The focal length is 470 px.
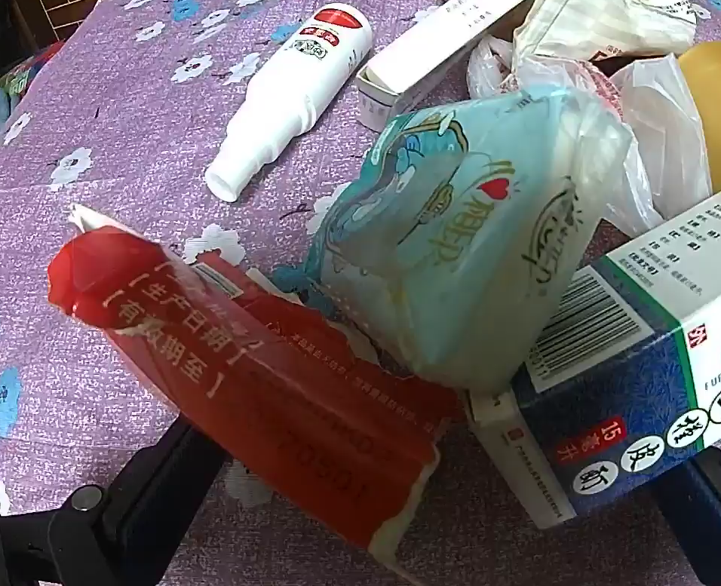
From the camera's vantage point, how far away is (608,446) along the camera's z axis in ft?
0.218

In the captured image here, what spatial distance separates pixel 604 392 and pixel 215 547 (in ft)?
0.327

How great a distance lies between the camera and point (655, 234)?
0.080 meters

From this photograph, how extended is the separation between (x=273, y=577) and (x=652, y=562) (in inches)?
3.71

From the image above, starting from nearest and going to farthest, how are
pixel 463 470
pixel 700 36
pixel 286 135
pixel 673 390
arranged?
pixel 673 390 < pixel 463 470 < pixel 286 135 < pixel 700 36

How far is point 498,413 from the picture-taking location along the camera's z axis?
2.64 inches

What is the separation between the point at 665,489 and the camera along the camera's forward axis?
0.255 feet

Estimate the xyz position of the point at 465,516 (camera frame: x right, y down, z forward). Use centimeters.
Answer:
(2.3, 5.4, 10.0)

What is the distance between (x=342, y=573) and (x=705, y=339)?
3.67 inches

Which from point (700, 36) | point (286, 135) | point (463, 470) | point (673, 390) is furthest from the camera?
point (700, 36)

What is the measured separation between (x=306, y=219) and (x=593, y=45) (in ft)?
0.353

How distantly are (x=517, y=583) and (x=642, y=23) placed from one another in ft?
0.551

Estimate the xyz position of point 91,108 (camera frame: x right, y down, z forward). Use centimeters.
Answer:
(-14.8, -9.3, 20.4)

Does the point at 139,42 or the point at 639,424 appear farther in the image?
the point at 139,42

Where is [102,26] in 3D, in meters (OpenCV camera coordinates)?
(-0.196, -0.184, 0.257)

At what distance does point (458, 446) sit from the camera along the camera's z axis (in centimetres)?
10.9

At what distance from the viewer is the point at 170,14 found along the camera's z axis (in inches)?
9.83

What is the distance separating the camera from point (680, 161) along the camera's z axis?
0.273 ft

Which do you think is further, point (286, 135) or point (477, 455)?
point (286, 135)

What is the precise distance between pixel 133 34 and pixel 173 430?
26.8cm

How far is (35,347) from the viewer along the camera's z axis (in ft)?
0.451

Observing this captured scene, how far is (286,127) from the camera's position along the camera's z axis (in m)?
0.153

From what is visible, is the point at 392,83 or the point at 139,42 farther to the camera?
the point at 139,42
